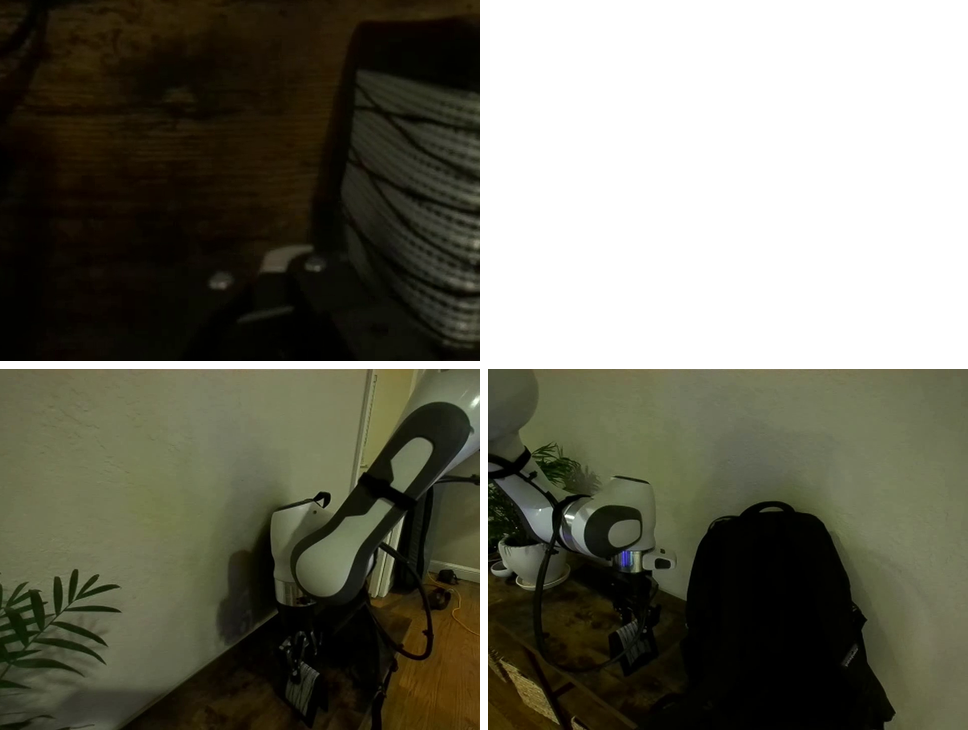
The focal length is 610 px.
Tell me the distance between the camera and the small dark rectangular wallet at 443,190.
The small dark rectangular wallet at 443,190 sits about 141mm away.

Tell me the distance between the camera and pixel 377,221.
Pixel 377,221 sits about 166mm away.

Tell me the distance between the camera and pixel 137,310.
Pixel 137,310 sits about 268mm away.

